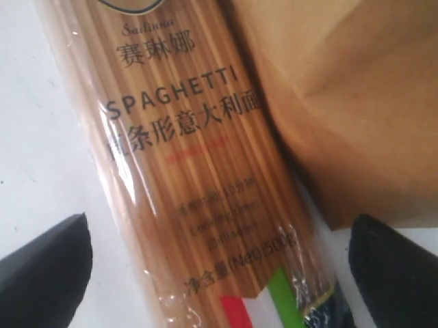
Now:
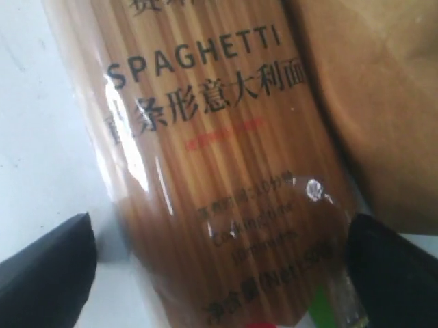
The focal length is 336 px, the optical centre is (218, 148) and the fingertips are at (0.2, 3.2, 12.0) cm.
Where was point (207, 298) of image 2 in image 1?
[187, 275]
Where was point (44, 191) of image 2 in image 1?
[55, 199]
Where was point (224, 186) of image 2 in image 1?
[197, 190]
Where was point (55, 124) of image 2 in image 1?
[64, 146]
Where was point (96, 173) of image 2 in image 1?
[96, 184]
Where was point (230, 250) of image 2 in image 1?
[205, 239]
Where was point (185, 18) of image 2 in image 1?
[164, 67]
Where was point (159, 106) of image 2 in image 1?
[146, 132]
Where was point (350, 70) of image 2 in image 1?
[281, 101]
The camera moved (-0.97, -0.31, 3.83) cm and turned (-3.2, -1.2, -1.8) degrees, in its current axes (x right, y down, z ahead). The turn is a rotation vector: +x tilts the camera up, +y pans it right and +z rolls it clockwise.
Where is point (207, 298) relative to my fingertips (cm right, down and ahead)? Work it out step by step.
Match in image 1: (187, 275)
Lens distortion: small
Without the rotation = (187, 275) rotated by (3.2, 1.2, 1.8) degrees = (191, 253)
Disparity in y = 253 - 298 = -45 px
Pixels from centre = 253 - 148 = 105 px
Depth = (focal length * move down - pixels from centre * move ahead) / disparity = (336 * (-0.31) - 105 * 3.83) / (-45) = (-104.16 - 402.15) / (-45) = -506.31 / (-45) = 11.3 cm
Right of the camera = (x - centre x) * depth / focal length = (207 - 218) * 11.3 / 336 = -0.4 cm
Down from the camera = (y - centre y) * depth / focal length = (298 - 148) * 11.3 / 336 = 5.0 cm
Offset = (right, down, depth) - fingertips = (-0.4, 5.0, 11.3) - (0.2, 3.2, 12.0) = (-0.6, 1.8, -0.7) cm
Between the fingers? maybe
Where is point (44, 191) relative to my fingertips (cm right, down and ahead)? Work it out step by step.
Match in image 1: (55, 199)
Lens distortion: small
Without the rotation = (55, 199) rotated by (3.2, 1.2, 1.8) degrees = (63, 175)
Disparity in x = 63 - 44 = 19 px
Pixels from centre = 63 - 218 = -155 px
Depth = (focal length * move right - pixels from centre * move ahead) / disparity = (336 * (-0.97) - (-155) * 3.83) / 19 = (-325.92 - (-593.65)) / 19 = 267.73 / 19 = 14.1 cm
Right of the camera = (x - centre x) * depth / focal length = (44 - 218) * 14.1 / 336 = -7.3 cm
Down from the camera = (y - centre y) * depth / focal length = (191 - 148) * 14.1 / 336 = 1.8 cm
Offset = (right, down, depth) - fingertips = (-7.3, 1.8, 14.1) - (0.2, 3.2, 12.0) = (-7.5, -1.4, 2.1) cm
Between the fingers? no
